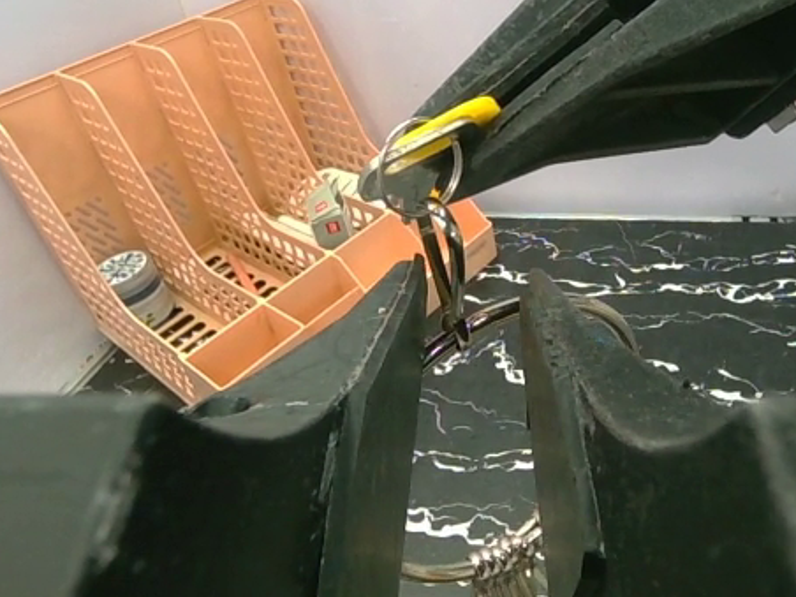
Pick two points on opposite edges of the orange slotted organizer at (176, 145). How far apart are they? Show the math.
Physical span ≈ 34.3 cm
Edges: (61, 264), (355, 113)
Apparent span = √((355 − 61)² + (264 − 113)²) = 331 px
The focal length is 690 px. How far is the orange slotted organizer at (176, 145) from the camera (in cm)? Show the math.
Distance = focal length × physical span / apparent span = 690 × 34.3 / 331 = 71.5 cm
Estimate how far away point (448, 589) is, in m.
0.459
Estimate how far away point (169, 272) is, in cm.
75.8
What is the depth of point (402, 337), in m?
0.111
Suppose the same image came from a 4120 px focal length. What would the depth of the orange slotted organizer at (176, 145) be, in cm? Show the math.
Distance = focal length × physical span / apparent span = 4120 × 34.3 / 331 = 426.9 cm
